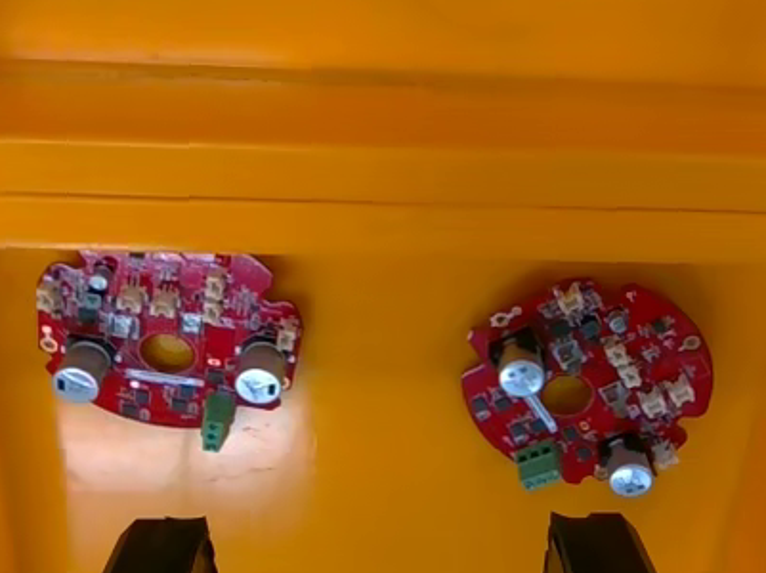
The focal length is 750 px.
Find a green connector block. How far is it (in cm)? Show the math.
Pixel: (537, 465)
Endpoints: (518, 472), (560, 458)
Apparent size = sqrt((560 - 518)**2 + (472 - 458)**2) = 44 px
Actual size ~ 1.7 cm
Distance = focal length * actual size / apparent size = 750 * 1.7 / 44 = 29.0 cm
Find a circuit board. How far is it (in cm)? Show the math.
Pixel: (633, 360)
Endpoints: (466, 399), (709, 358)
Apparent size = sqrt((709 - 466)**2 + (399 - 358)**2) = 246 px
Actual size ~ 9.0 cm
Distance = focal length * actual size / apparent size = 750 * 9.0 / 246 = 27.4 cm
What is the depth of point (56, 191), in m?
0.19
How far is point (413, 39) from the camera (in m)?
0.24
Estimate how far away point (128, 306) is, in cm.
25.7
